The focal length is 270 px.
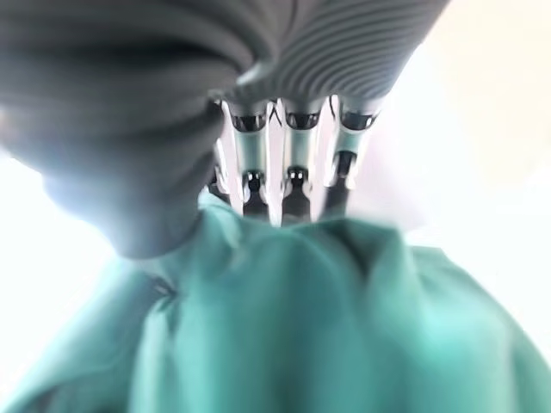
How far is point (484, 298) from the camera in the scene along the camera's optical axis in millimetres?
88

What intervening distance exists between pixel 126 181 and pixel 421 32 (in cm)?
9.0

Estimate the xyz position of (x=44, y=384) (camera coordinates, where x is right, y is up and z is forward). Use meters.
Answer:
(-0.061, -0.046, 0.075)

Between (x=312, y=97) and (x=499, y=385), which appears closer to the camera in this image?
(x=499, y=385)

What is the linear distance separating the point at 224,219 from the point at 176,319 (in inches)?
1.40

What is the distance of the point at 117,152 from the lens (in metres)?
0.063

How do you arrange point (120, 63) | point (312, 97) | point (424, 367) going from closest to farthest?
point (120, 63), point (424, 367), point (312, 97)

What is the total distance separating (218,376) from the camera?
72mm

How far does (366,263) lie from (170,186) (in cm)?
6.8

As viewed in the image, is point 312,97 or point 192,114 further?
point 312,97

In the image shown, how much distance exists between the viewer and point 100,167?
65 mm

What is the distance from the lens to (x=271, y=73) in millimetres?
85

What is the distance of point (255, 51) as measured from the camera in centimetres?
6.5

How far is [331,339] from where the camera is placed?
7.8cm

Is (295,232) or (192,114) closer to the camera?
(192,114)

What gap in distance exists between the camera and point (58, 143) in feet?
0.197

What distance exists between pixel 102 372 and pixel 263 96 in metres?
0.106

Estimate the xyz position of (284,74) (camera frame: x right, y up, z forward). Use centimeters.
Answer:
(0.7, 4.6, 8.6)

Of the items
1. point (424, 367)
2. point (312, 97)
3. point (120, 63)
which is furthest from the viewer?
point (312, 97)

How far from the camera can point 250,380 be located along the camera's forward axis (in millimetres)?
71

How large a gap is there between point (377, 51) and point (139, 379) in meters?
0.117

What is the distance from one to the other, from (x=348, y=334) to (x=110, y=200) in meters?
0.076

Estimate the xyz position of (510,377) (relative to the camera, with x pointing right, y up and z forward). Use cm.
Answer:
(6.6, -4.2, 7.1)
